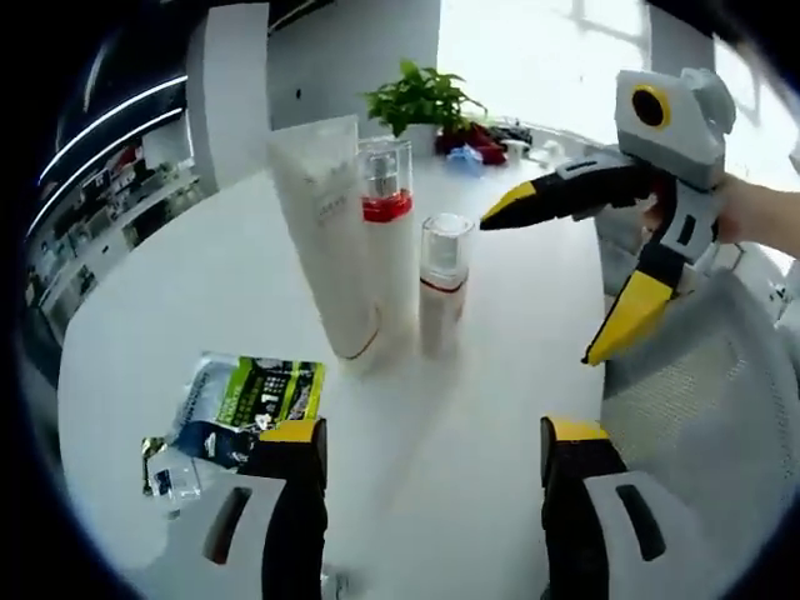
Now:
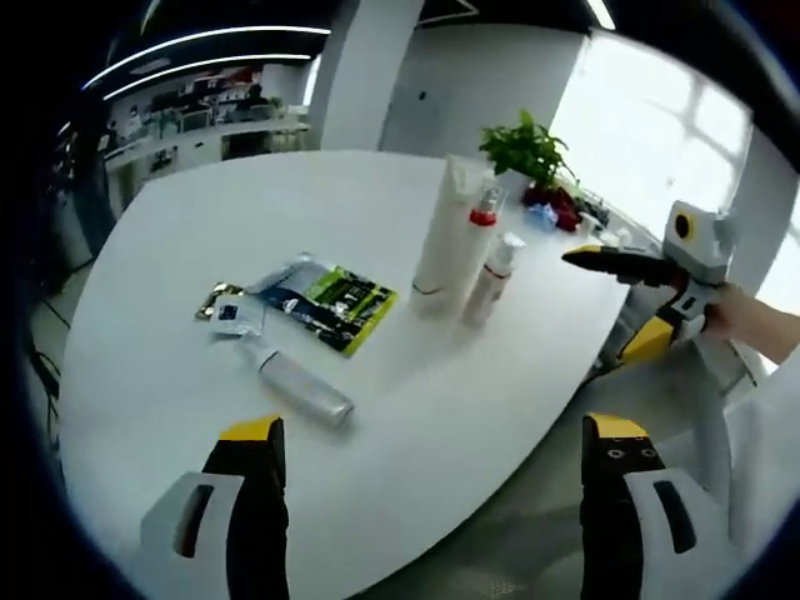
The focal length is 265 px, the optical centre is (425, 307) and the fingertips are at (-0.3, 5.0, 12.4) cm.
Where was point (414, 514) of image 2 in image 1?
out of view
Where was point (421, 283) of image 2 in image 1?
[342, 347]
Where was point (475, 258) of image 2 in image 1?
[401, 266]
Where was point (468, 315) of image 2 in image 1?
[428, 349]
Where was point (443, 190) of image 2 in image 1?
[287, 200]
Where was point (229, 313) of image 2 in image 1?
[164, 482]
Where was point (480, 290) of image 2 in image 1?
[432, 315]
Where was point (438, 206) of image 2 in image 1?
[294, 231]
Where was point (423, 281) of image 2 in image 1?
[342, 345]
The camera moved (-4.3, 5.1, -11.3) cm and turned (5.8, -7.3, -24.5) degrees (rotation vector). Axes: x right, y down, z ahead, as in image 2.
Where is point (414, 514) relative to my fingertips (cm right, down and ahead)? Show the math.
In image 1: out of view, so can't triangulate
Depth by eye: about 15.5 cm
Right of the camera: about -0.8 cm
Down from the camera: about 15.6 cm
Offset = (right, down, depth) - fingertips = (-0.8, 15.6, 15.5) - (-0.3, 5.0, 12.4) = (-0.5, 10.6, 3.1) cm
Between the fingers? no
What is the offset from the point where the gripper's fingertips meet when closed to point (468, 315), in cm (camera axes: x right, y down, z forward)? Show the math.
In image 1: (428, 349)
Lens distortion: small
Without the rotation = (428, 349) rotated by (-5.8, 7.3, 24.5) degrees = (437, 381)
Disparity in y = 381 - 315 = 66 px
Pixels from centre = 381 - 307 = 74 px
Depth = (focal length * move down - pixels from centre * move ahead) / disparity = (265 * 5.1 - 74 * (-11.3)) / 66 = (1351.5 - (-836.2)) / 66 = 2187.7 / 66 = 33.1 cm
Right of the camera = (x - centre x) * depth / focal length = (468 - 425) * 33.1 / 265 = 5.4 cm
Down from the camera = (y - centre y) * depth / focal length = (315 - 307) * 33.1 / 265 = 1.0 cm
Offset = (right, down, depth) - fingertips = (5.4, 1.0, 33.1) - (-0.3, 5.0, 12.4) = (5.7, -4.0, 20.7) cm
Between the fingers? no
